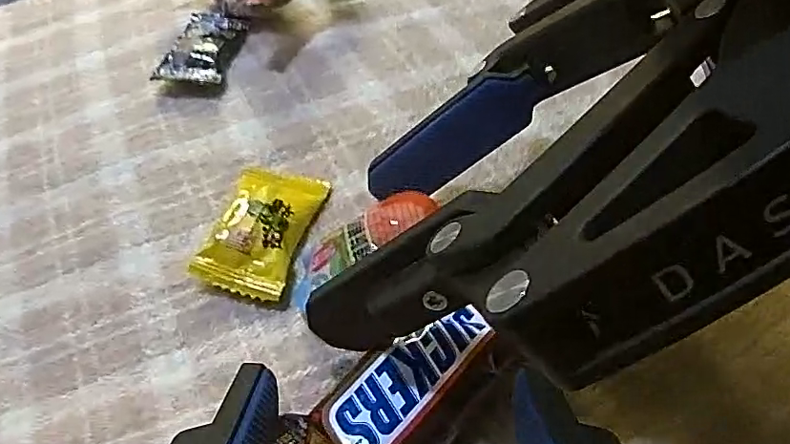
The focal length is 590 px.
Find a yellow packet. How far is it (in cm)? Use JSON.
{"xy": [261, 235], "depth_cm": 16.6}
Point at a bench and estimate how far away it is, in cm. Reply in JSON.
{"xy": [73, 278], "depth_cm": 16.1}
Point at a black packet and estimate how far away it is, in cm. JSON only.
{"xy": [201, 52], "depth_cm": 21.6}
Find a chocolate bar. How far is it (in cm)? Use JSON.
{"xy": [397, 416], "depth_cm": 12.4}
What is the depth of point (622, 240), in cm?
6.4
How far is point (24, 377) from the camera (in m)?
0.14
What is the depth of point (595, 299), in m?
0.07
